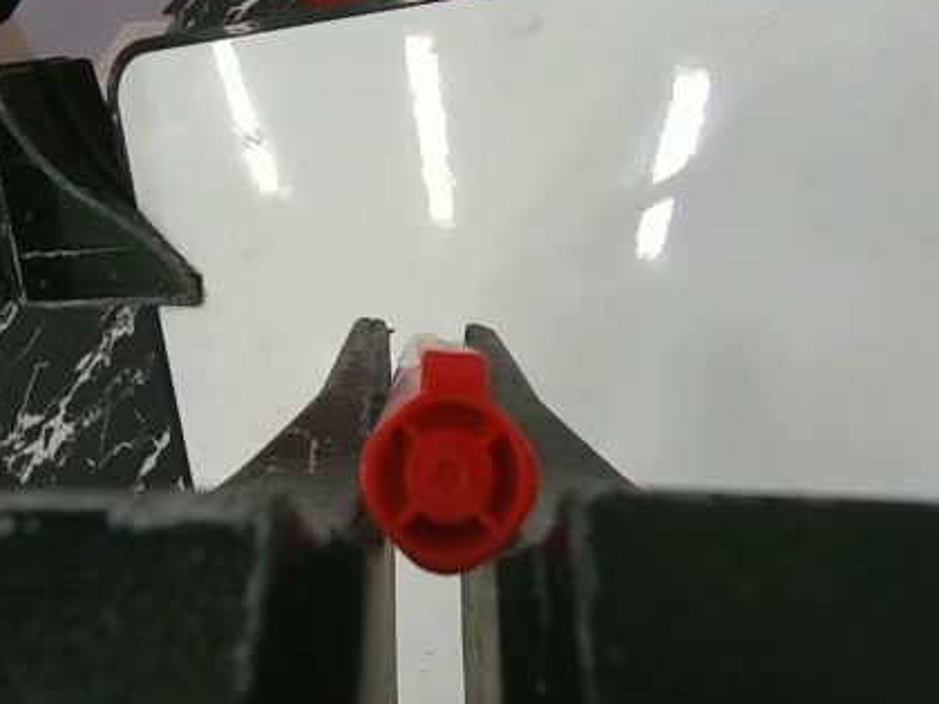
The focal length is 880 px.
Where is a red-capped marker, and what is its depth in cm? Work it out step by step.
Location: (450, 481)
Edges: (365, 499), (512, 422)
Span in pixels = sqrt((512 - 365)^2 + (499 - 422)^2) = 166 px
True span ≈ 1.3 cm
Depth = focal length * true span / span in pixels = 880 * 1.3 / 166 = 6.9 cm
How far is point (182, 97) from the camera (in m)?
0.343
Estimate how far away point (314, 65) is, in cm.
31.4
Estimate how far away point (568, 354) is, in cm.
28.9
